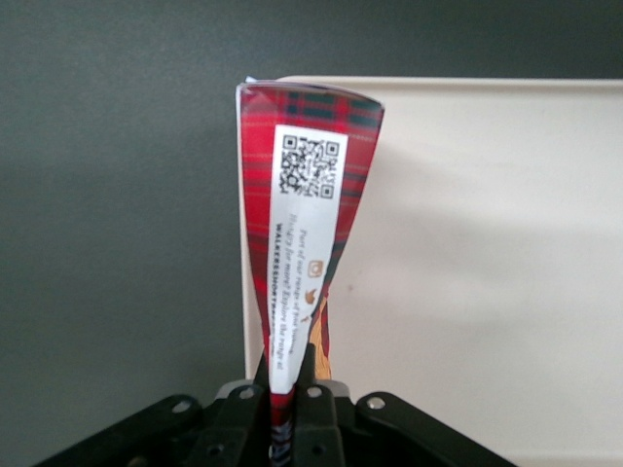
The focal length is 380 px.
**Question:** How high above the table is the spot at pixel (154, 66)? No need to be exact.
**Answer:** 0 mm

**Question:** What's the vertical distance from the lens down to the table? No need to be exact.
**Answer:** 239 mm

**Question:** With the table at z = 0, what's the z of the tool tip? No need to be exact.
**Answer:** 90 mm

